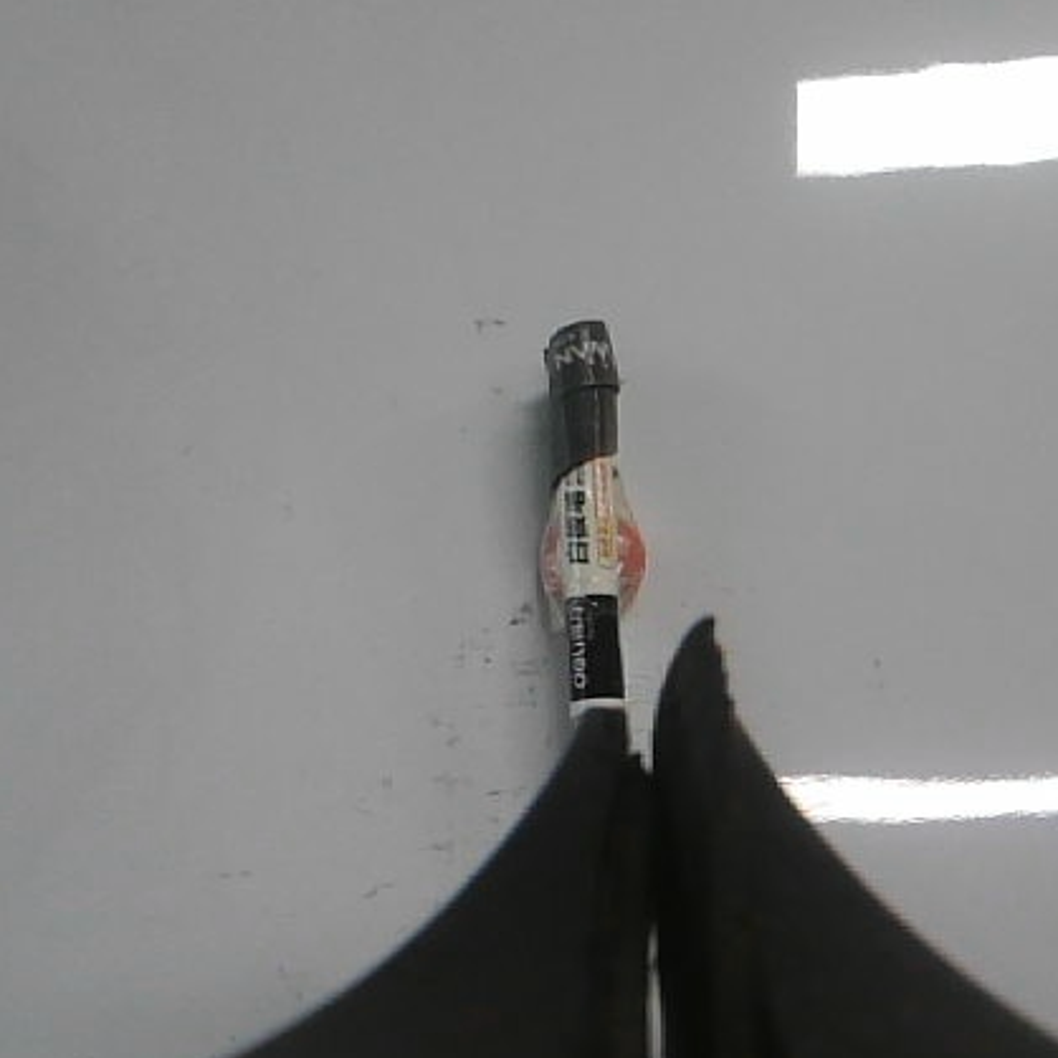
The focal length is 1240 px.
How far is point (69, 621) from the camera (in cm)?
36.0
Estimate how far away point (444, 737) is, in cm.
34.9
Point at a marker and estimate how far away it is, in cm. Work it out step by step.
Location: (591, 540)
Edges: (547, 520), (631, 520)
Apparent size = 631 - 547 = 84 px
Physical size ≈ 2.3 cm
Distance from the camera = focal length * physical size / apparent size = 1240 * 2.3 / 84 = 34.0 cm
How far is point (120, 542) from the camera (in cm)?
36.6
